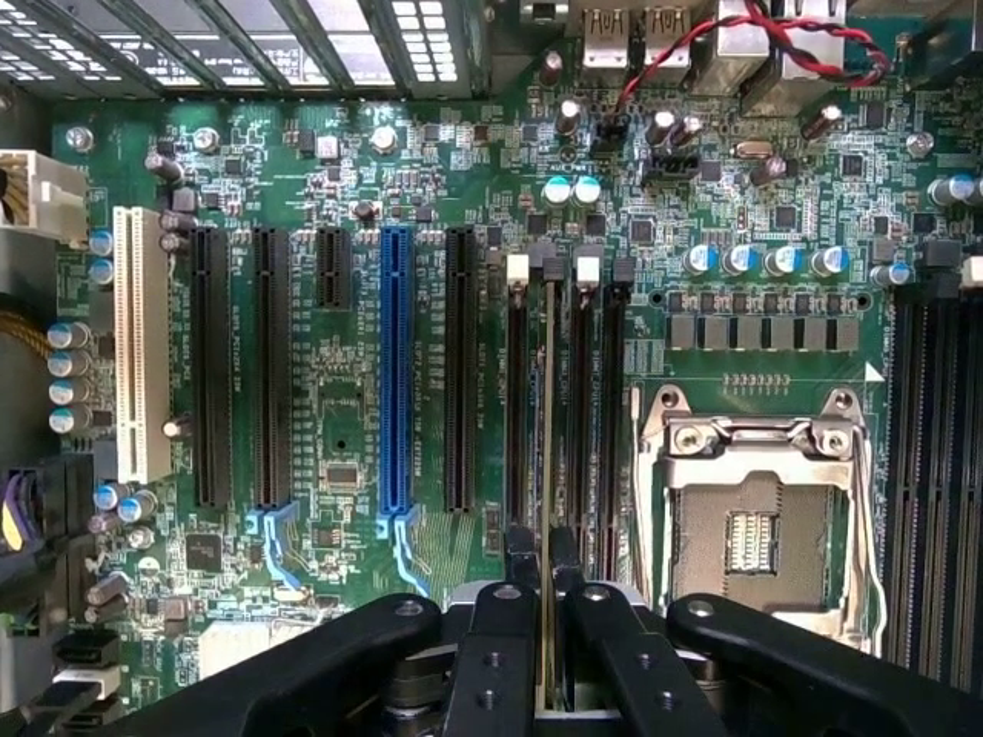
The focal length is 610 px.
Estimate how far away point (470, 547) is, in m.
0.200
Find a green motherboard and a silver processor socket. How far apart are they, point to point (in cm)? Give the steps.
Green motherboard: at (355, 384), depth ≈ 19.9 cm
Silver processor socket: at (753, 521), depth ≈ 19.6 cm
Difference in the image plane ≈ 13.7 cm
Depth difference = 19.9 − 19.6 = 0.3 cm
Straight-line distance = √(difference in the image plane² + depth difference²) = √(13.7² + 0.3²) = 13.7 cm
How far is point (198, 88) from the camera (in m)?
0.189
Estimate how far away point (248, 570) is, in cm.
20.3
